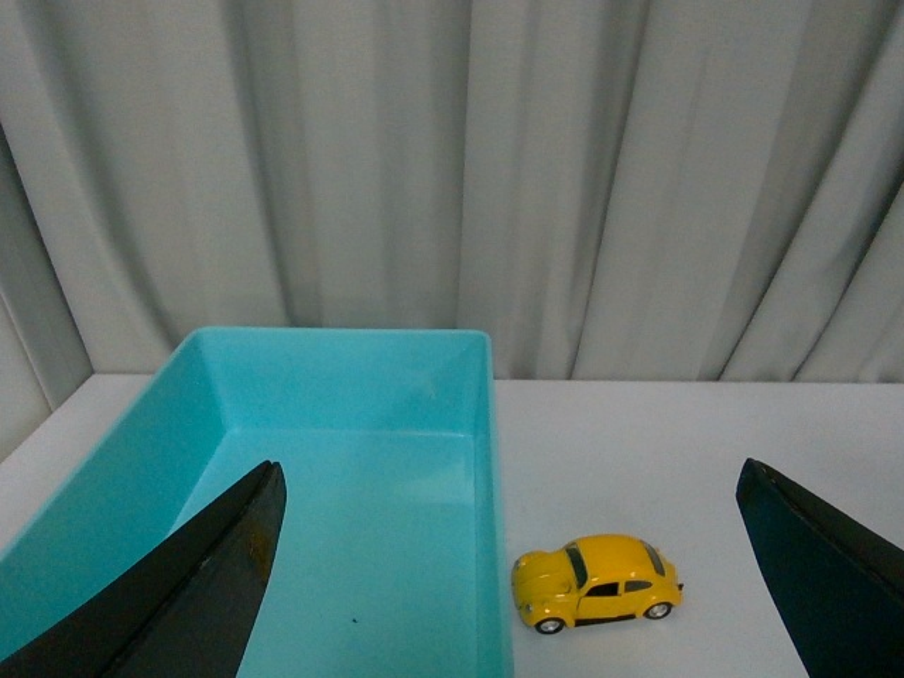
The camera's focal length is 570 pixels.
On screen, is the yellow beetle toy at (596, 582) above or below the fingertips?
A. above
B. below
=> B
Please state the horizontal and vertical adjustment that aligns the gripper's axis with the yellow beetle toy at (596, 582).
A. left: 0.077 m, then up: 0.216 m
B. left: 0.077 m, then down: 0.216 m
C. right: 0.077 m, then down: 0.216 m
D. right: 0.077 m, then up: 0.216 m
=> C
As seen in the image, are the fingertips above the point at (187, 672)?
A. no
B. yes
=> B
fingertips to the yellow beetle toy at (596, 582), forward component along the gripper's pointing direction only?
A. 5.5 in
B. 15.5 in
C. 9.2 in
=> A
